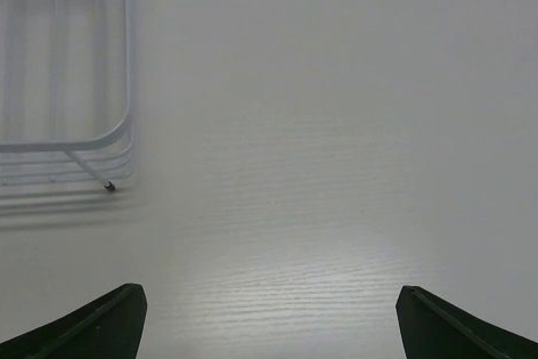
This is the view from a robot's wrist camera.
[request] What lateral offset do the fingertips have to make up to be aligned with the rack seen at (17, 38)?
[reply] left 0.194 m
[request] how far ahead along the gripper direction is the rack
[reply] 0.259 m
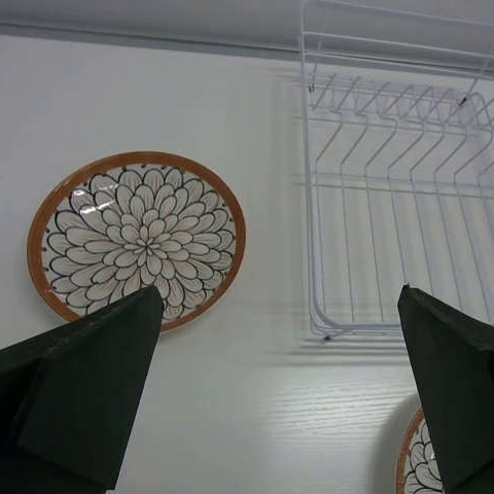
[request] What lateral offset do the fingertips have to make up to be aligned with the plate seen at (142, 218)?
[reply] left 0.156 m
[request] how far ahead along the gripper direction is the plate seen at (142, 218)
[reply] 0.221 m
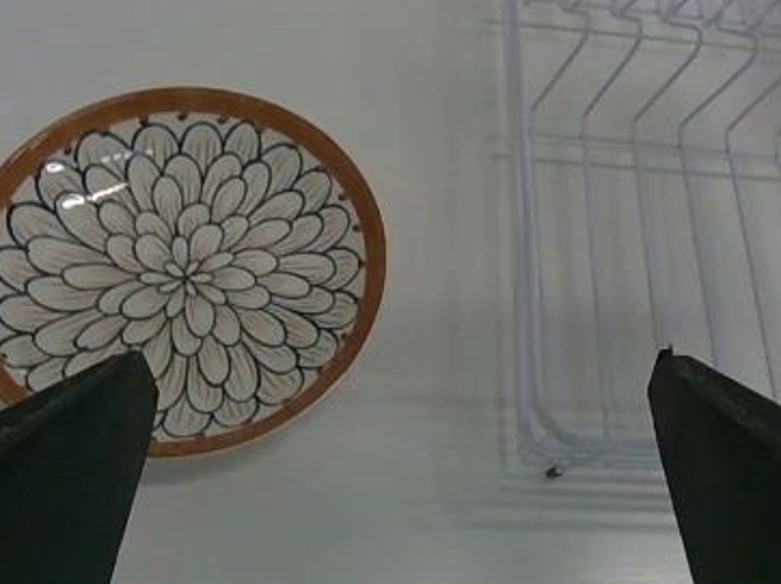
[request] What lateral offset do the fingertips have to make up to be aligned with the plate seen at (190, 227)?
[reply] left 0.121 m
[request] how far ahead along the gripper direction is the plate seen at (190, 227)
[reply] 0.225 m
